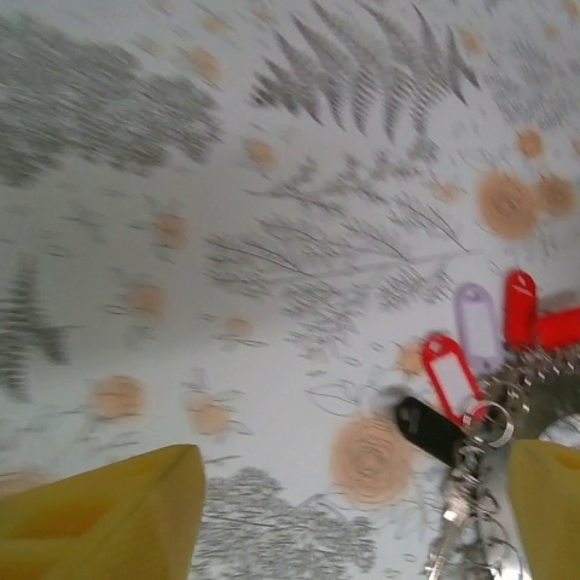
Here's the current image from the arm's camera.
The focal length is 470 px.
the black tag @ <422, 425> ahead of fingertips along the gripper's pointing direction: 4.2 inches.
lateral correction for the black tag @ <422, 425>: Right.
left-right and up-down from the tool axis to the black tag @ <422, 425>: Right 1.3 inches, down 3.4 inches.
